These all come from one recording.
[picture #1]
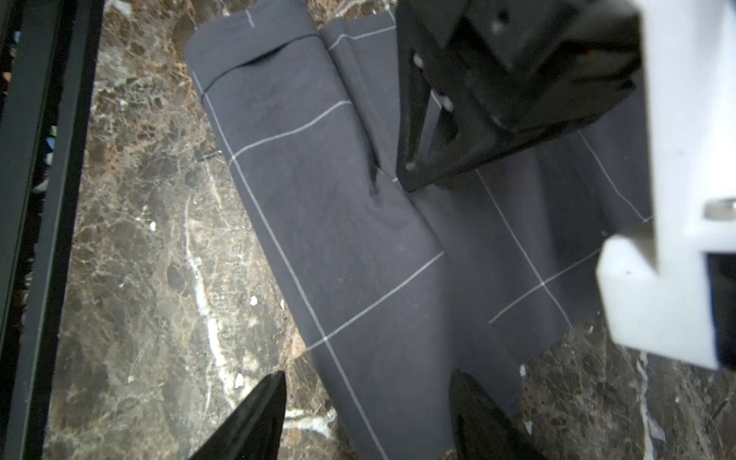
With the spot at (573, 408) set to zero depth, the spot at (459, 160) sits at -6.0 cm.
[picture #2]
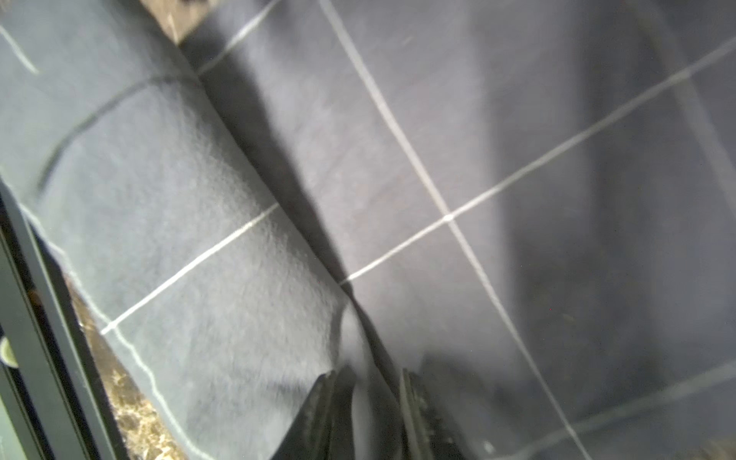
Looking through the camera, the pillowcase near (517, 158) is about 9.2 cm away.
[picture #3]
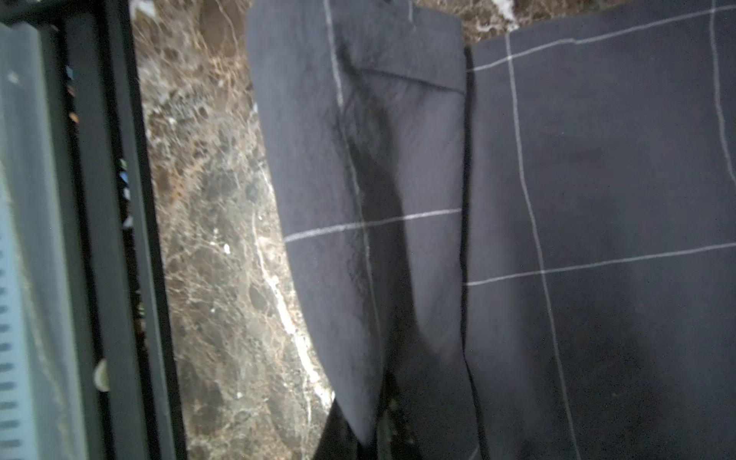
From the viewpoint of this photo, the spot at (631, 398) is 11.1 cm away.
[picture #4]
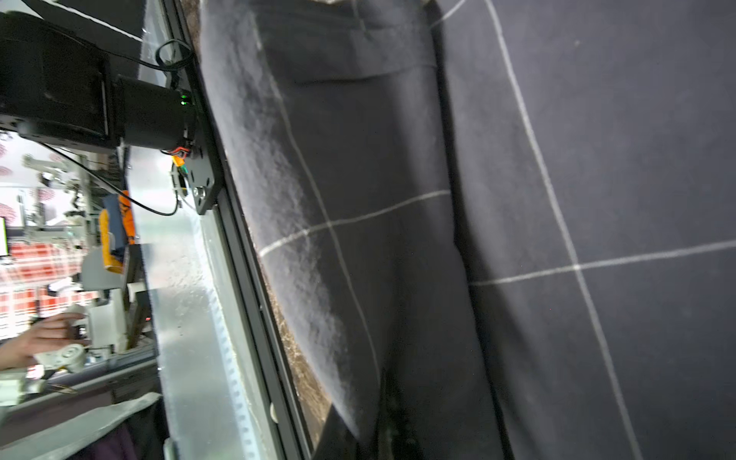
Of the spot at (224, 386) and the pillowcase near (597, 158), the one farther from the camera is the spot at (224, 386).
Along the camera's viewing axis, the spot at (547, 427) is 8.8 cm out.
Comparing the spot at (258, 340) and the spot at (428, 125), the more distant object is the spot at (258, 340).
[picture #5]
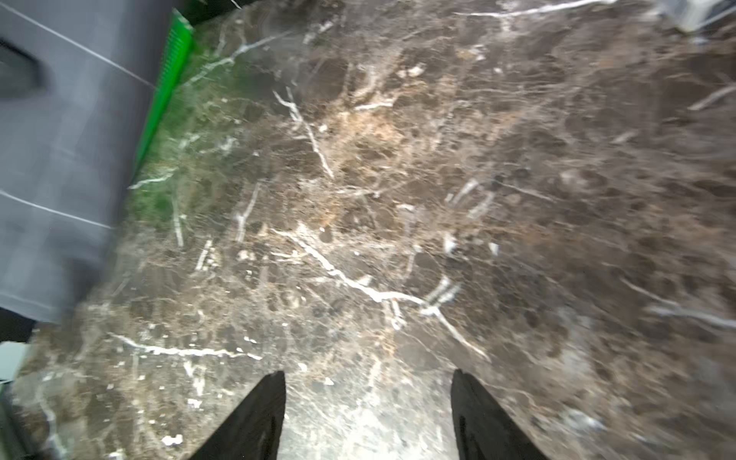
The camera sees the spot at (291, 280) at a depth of 26.0 cm.
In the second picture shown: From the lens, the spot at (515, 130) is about 9.1 cm away.
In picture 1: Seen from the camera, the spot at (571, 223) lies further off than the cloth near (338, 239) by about 3.5 cm.
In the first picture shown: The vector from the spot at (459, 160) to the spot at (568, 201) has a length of 13.1 cm.
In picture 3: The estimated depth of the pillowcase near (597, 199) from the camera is 11.5 cm.
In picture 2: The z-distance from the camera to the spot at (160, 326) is 9.5 cm.
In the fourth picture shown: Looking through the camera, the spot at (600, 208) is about 6.8 cm away.
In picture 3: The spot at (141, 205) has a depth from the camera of 15.3 cm.
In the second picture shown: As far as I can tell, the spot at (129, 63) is 8.0 cm from the camera.
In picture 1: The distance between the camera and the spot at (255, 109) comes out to 14.9 cm.
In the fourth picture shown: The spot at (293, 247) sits 7.5 cm from the camera.
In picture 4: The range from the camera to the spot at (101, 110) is 22.6 cm.
